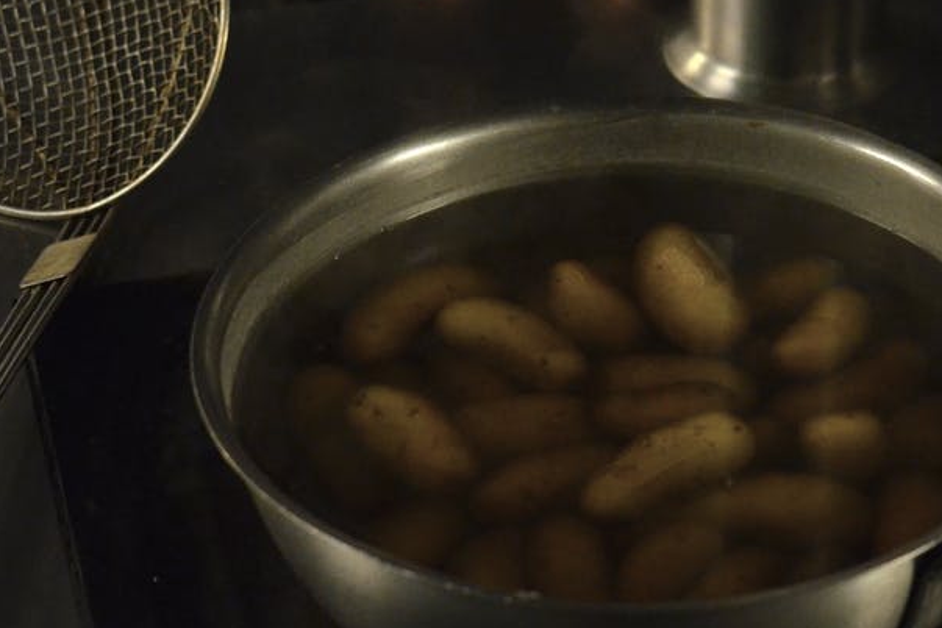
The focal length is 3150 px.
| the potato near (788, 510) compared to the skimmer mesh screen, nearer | the potato |
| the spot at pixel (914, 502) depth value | 102 cm |
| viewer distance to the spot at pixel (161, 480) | 112 cm |
